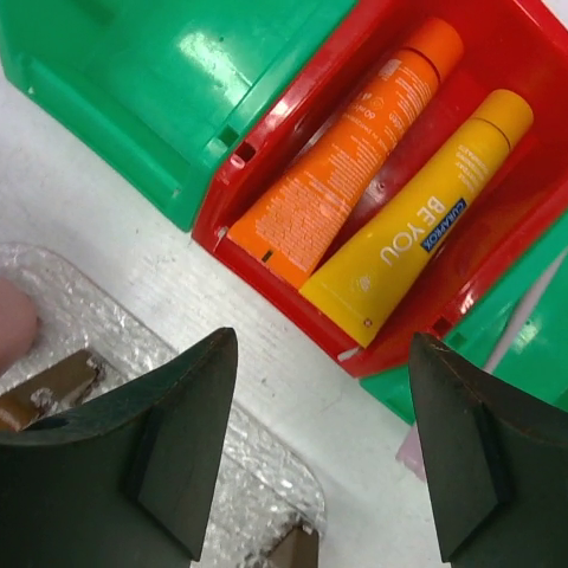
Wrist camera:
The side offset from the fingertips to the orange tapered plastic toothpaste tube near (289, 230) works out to 1.7 cm left.
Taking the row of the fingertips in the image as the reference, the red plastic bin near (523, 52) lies above it.
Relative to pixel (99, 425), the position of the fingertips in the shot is higher.
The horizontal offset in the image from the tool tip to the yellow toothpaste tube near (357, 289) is 1.7 cm right.
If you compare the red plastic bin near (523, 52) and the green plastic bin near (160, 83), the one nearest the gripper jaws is the red plastic bin.
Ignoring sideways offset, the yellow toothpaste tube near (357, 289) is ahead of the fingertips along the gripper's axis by 6.8 cm.
